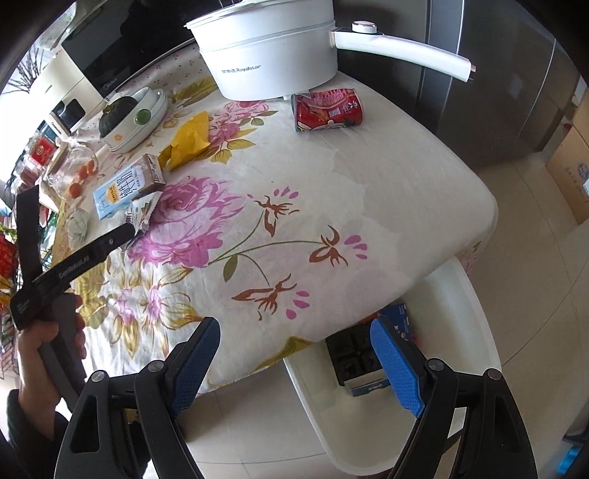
[request] Between the white bin near (x=475, y=313) and the dark tray near (x=349, y=354), what's closest to the camera?
Options: the dark tray | the white bin
[reply] the white bin
[request] Tell me how far it is between the surface at (x=144, y=203) and the dark tray near (x=349, y=354).
Options: 43.1 centimeters | 22.2 centimeters | 83.5 centimeters
[reply] 43.1 centimeters
[request] Okay, the blue box near (x=399, y=319) versus the surface at (x=382, y=167): which one's closer to the camera?
Options: the blue box near (x=399, y=319) | the surface at (x=382, y=167)
[reply] the surface at (x=382, y=167)
[request] How far is the white bin near (x=475, y=313) located from the blue box near (x=399, y=319)?
Options: 47.6 centimeters | 30.5 centimeters | 19.6 centimeters
[reply] 19.6 centimeters
[request] Estimate, in the real 3D scene, the distance from the surface at (x=190, y=424) to the surface at (x=426, y=324).
Options: 62.0 centimeters | 28.4 centimeters
[reply] 62.0 centimeters
[request] How far away from the viewer does the surface at (x=144, y=203) sit?
Options: 24.3 centimeters | 14.5 centimeters | 40.6 centimeters
[reply] 24.3 centimeters
[request] Measure the straight-line distance from the surface at (x=416, y=327) to the surface at (x=382, y=167).
Options: 30.7 centimeters | 66.7 centimeters | 6.5 centimeters | 14.1 centimeters
[reply] 30.7 centimeters
